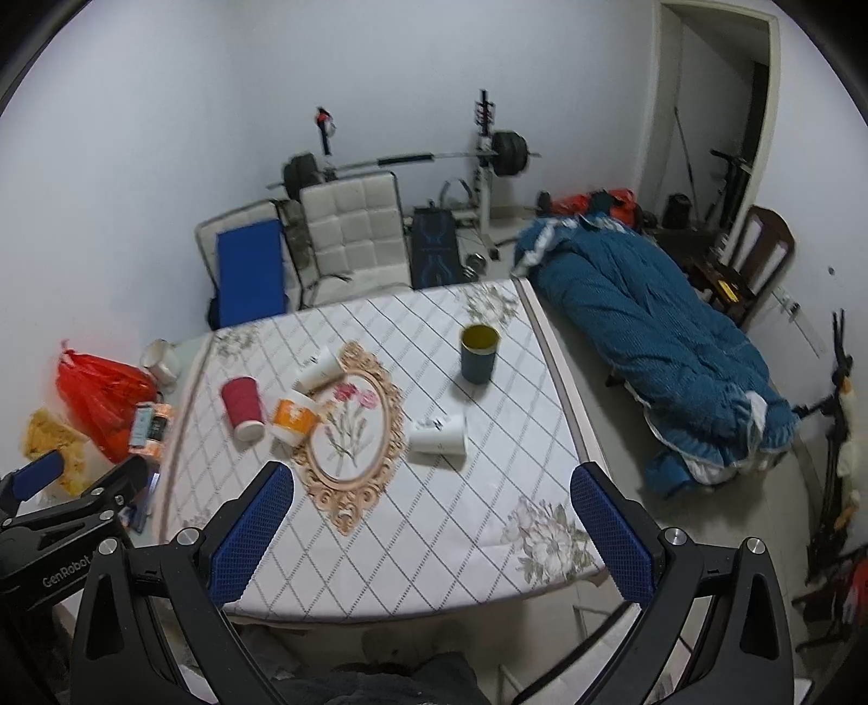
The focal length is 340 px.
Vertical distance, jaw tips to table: 41.4 centimetres
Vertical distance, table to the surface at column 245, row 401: 6.4 centimetres
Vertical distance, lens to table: 53.8 centimetres
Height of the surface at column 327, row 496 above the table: 0.0 centimetres
